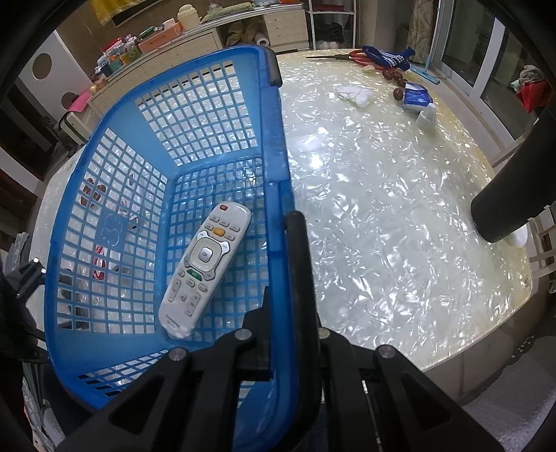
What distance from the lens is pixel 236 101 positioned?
0.627 feet

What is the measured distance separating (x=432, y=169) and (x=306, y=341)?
0.886ft

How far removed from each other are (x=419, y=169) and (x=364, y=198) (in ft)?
0.312

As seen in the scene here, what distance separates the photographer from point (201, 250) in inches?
6.92

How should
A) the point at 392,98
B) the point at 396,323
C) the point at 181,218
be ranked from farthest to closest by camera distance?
the point at 392,98 > the point at 181,218 > the point at 396,323

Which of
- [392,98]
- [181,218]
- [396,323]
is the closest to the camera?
[396,323]

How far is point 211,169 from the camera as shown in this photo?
0.244m

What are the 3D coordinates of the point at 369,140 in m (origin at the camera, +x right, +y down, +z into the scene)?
(0.116, -0.127, 0.238)

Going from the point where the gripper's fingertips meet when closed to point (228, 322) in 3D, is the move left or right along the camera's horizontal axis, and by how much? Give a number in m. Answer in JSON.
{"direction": "left", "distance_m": 0.049}

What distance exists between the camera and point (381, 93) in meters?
0.271

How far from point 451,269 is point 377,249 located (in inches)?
3.73

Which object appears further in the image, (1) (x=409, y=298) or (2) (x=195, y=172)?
(2) (x=195, y=172)

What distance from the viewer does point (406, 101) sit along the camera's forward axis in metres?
0.235

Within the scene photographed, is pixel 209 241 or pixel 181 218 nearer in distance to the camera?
pixel 209 241

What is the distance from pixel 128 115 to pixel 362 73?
401 millimetres

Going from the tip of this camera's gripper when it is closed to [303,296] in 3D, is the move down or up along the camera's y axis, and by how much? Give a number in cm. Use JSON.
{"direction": "up", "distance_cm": 1.8}

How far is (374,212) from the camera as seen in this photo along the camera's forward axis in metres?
0.206

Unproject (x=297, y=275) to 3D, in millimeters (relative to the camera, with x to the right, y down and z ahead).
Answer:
(6, 12, 67)

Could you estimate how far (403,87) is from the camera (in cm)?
26.9

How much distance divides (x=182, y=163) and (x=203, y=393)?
0.263 m

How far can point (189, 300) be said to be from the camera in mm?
165

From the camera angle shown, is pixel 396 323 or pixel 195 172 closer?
pixel 396 323

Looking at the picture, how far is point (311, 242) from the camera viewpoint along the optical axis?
0.206 metres

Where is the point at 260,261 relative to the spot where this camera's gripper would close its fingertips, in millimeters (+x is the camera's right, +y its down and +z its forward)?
(-20, -15, 68)

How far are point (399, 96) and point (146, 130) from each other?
0.370 m

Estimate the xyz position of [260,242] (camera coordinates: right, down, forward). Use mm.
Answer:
(-19, 4, 203)

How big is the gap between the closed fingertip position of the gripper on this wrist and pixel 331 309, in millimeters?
75
